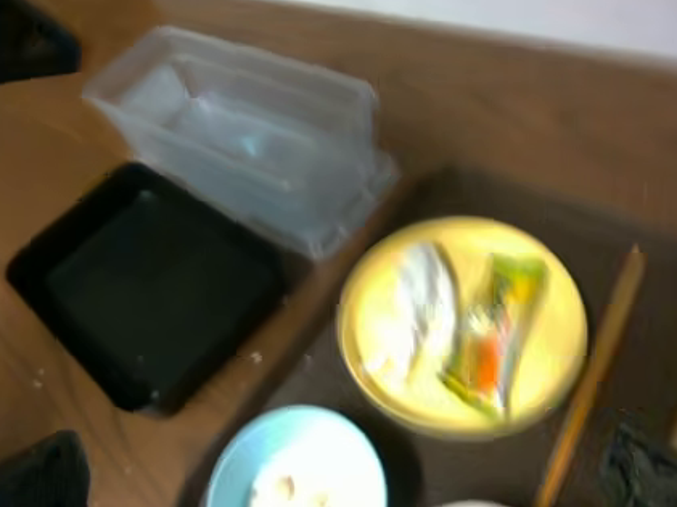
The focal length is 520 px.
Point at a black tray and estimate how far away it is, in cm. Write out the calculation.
Position in the image: (148, 279)
Edges: (72, 355), (218, 214)
Size in the image = sqrt((218 - 72)^2 + (355 - 214)^2) = 203 px
Real size ≈ 19.4 cm
Distance from the camera = focal length * real size / size in the image = 520 * 19.4 / 203 = 49.7 cm
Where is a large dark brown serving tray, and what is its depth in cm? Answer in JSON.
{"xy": [441, 472], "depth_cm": 36.5}
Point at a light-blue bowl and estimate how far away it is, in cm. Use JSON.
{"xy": [298, 427], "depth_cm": 37.6}
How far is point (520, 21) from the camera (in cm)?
58.3
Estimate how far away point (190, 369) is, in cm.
41.8
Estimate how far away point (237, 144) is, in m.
0.609
